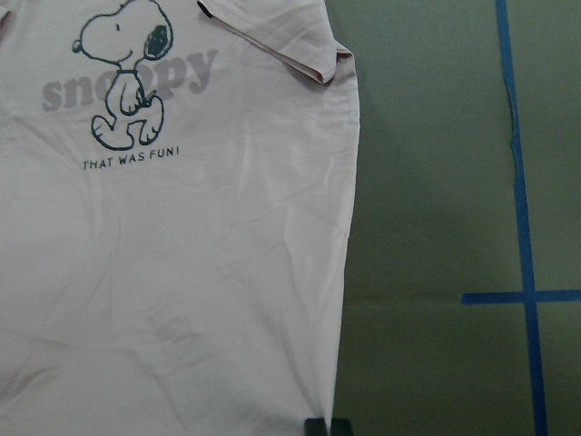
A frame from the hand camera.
Camera-to-pixel (109, 371) range? Answer in m. Digits only.
=> 0.373
How far are pixel (416, 203) and pixel (568, 263) from each other? Answer in m. Digits only.
=> 0.142
Is the gap between the camera and pixel (145, 367) smaller than 0.8 metres?
=> yes
Report the depth value at pixel (320, 53). Answer in m. Digits only.
=> 0.418
